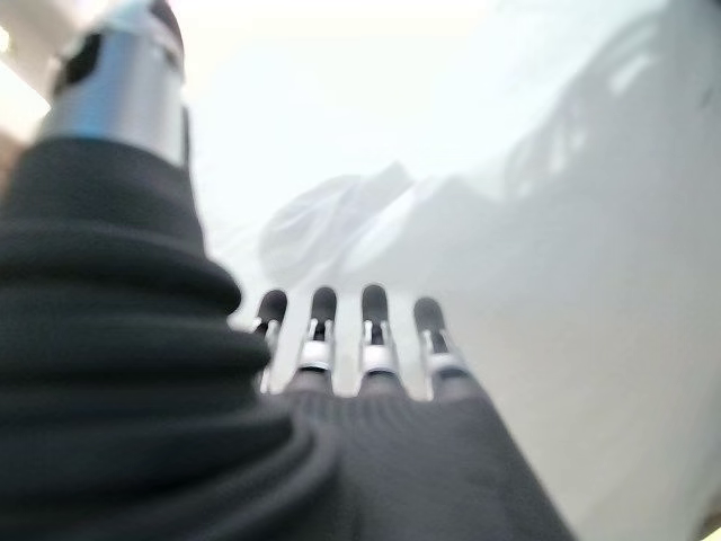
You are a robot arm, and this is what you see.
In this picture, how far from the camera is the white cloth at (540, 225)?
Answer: Maybe 23.6 cm.
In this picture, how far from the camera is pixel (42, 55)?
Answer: Maybe 170.8 cm.
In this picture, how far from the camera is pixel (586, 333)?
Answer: Maybe 20.8 cm.
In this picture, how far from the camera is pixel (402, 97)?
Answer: Maybe 33.1 cm.
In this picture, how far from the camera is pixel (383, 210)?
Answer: Maybe 29.0 cm.
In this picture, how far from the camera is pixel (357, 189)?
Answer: Maybe 31.0 cm.
